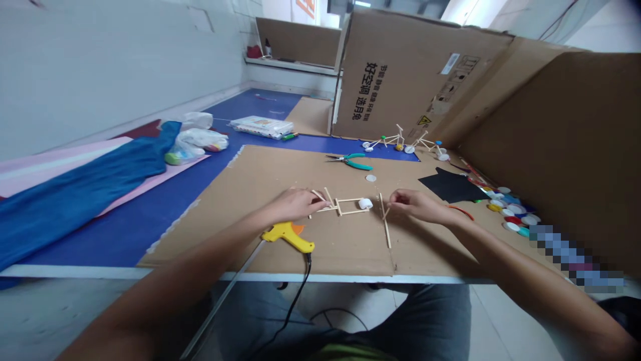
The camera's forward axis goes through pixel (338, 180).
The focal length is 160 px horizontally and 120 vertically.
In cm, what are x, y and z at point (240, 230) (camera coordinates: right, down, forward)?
(-16.0, 10.9, 25.6)

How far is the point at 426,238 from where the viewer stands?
0.369 meters

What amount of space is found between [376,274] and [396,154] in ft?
1.842

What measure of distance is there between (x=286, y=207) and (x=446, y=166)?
64.6 cm

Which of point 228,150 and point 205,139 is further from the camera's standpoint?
point 228,150

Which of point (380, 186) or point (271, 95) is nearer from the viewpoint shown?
point (380, 186)

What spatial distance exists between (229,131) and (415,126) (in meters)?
0.790

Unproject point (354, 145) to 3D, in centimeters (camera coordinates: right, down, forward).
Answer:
(6.8, -20.0, 67.9)

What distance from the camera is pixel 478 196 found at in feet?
1.640

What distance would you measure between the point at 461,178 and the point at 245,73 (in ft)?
4.964

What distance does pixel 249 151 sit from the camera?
0.516m

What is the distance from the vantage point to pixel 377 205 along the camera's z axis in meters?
0.432

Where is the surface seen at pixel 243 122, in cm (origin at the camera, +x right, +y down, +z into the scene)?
(-38.3, -30.9, 63.1)

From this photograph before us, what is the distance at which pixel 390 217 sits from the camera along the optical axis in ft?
1.324

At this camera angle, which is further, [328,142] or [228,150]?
[328,142]

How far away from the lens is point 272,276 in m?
0.285

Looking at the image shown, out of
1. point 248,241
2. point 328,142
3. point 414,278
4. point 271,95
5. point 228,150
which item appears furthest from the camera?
point 271,95

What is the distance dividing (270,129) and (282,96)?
0.612 meters

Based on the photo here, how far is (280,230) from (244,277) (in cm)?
11.1

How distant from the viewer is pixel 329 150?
0.642 metres

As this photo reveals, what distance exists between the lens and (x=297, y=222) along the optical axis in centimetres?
35.2

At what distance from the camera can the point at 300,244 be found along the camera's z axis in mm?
299

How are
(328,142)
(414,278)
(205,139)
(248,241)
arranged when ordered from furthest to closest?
1. (328,142)
2. (205,139)
3. (414,278)
4. (248,241)
